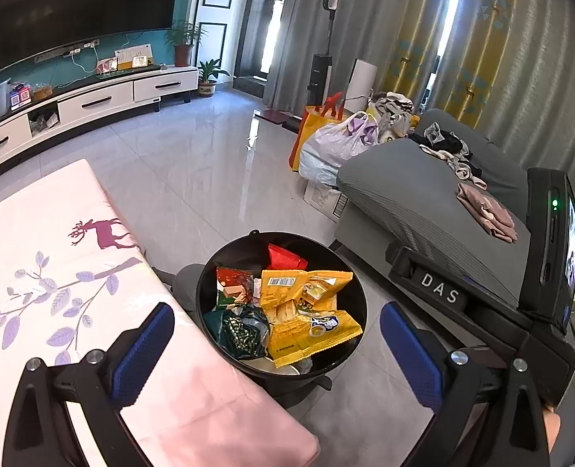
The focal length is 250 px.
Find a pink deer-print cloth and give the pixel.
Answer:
(60,298)

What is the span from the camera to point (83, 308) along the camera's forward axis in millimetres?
219

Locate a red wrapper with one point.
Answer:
(283, 257)

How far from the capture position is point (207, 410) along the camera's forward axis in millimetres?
190

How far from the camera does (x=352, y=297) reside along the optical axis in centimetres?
35.2

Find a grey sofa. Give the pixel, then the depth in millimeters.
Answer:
(417, 191), 650 millimeters

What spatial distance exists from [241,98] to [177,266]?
2133mm

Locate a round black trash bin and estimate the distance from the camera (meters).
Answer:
(358, 293), 0.344 meters

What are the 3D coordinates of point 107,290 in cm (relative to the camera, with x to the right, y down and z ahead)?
(-22.0, 7.1, 24.6)

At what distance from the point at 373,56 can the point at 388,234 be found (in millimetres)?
1524

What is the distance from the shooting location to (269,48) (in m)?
2.25

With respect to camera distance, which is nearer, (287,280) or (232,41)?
(287,280)

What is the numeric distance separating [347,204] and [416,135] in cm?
63.4

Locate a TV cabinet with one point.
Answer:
(80, 108)

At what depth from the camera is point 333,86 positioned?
175.0 cm

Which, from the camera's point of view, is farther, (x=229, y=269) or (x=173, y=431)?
(x=229, y=269)

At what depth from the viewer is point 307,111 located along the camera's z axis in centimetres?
119.2

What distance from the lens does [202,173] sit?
1196mm

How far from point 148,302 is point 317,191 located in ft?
3.13

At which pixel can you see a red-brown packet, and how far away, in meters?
(232, 287), 0.339 meters

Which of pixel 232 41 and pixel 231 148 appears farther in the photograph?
pixel 232 41

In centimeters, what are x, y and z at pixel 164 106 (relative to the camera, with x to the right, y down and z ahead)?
(-106.6, -111.3, 181.4)

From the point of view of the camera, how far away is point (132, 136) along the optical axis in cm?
137.2
